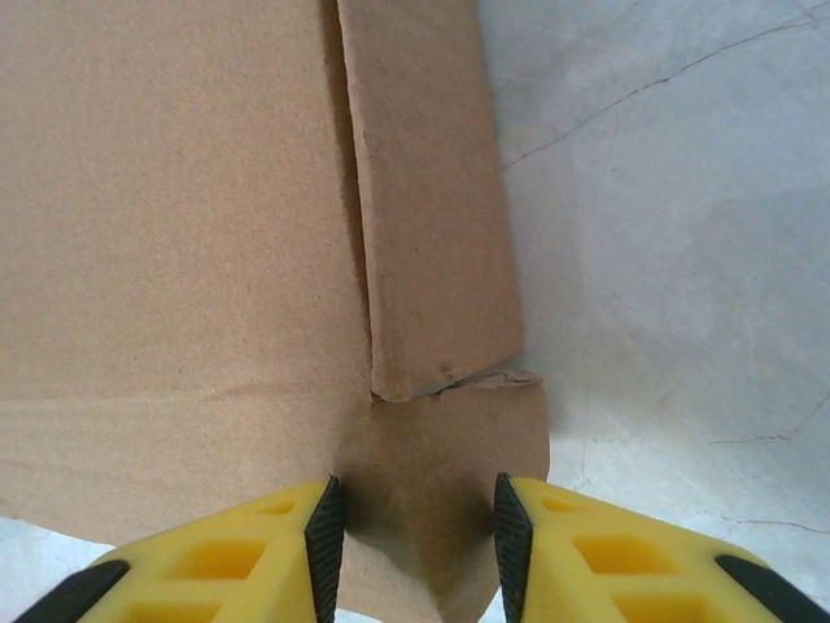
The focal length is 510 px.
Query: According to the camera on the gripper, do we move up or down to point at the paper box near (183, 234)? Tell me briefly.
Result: Needs to go up.
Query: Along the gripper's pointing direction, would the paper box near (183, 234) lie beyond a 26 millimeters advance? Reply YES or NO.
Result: YES
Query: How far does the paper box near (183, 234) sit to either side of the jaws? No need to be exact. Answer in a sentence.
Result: It comes to 52 millimeters left.
